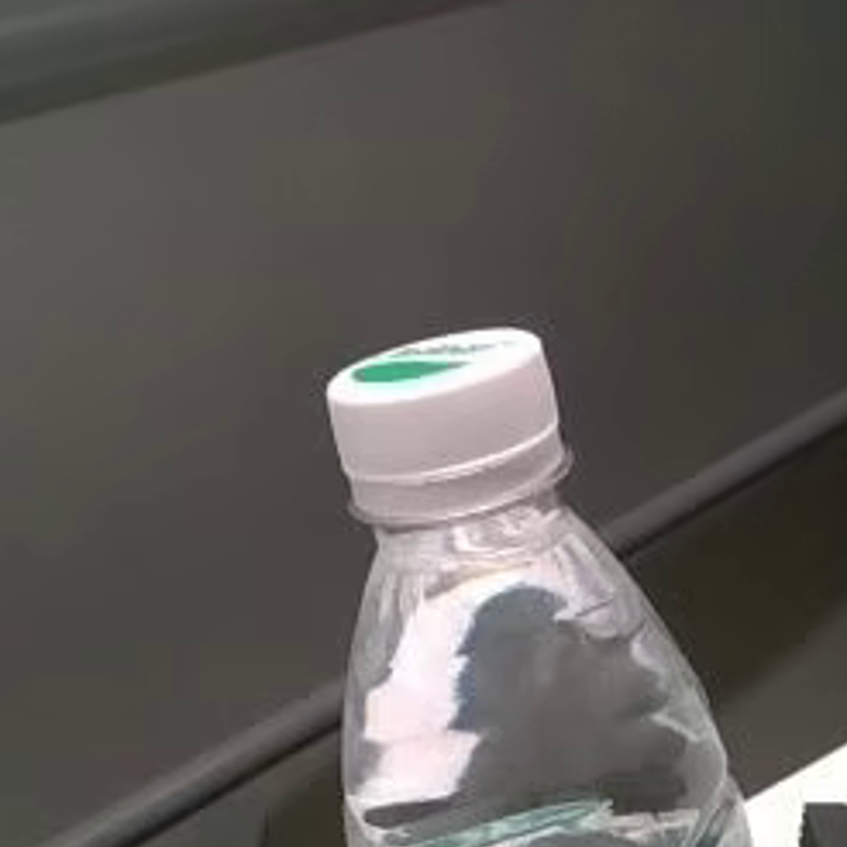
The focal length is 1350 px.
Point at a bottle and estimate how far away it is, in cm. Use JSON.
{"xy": [542, 793], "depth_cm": 17.8}
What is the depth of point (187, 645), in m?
0.825
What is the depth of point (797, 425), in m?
0.899
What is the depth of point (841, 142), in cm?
113.1
